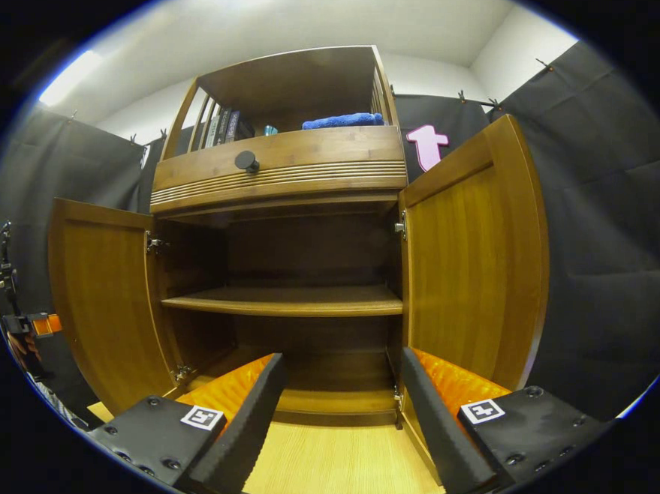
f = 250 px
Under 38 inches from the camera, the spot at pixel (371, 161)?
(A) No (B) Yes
B
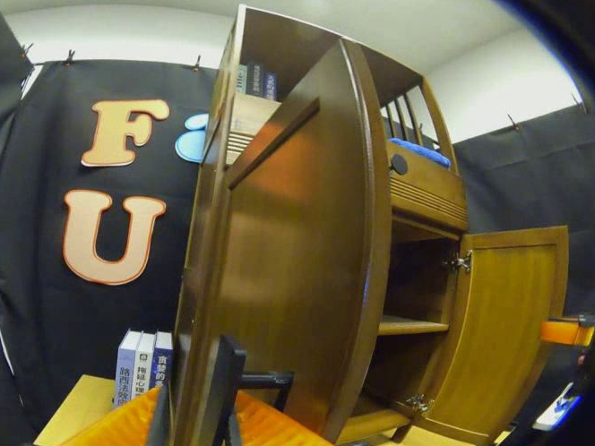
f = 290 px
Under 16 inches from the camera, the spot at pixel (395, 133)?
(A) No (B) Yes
A
